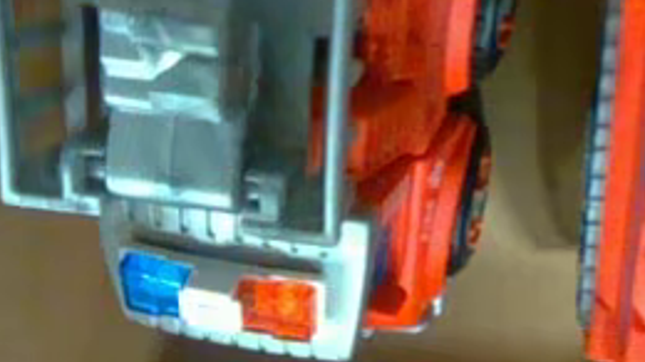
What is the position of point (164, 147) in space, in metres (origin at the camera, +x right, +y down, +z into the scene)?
(-0.016, -0.004, 0.093)

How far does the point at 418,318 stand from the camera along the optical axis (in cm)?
14.2

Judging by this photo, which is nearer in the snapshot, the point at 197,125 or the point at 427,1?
the point at 197,125

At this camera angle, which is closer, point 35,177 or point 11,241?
point 35,177

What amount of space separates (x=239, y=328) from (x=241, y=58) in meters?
0.04

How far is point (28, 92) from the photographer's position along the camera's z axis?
0.326 ft

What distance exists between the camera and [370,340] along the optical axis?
20.4 cm

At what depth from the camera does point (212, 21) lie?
86mm

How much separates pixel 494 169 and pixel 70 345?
0.09 metres

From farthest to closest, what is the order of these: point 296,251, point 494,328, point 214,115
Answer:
point 494,328
point 296,251
point 214,115

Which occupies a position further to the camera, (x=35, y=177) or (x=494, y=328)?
(x=494, y=328)

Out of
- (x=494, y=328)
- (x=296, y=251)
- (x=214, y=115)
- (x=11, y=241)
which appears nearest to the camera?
(x=214, y=115)

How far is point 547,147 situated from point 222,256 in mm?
82

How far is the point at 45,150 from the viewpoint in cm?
10.2

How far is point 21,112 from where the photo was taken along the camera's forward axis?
9.9 cm

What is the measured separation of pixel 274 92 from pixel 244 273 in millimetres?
31

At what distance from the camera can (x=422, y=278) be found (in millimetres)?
141

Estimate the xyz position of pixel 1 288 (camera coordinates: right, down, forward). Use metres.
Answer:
(-0.049, 0.017, 0.139)

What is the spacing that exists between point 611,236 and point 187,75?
7.1 cm

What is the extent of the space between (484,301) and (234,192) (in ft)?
0.37

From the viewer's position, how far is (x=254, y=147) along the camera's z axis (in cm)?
9.6

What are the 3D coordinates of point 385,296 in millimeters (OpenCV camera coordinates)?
(11, 19, 134)

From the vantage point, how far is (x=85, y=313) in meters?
0.17
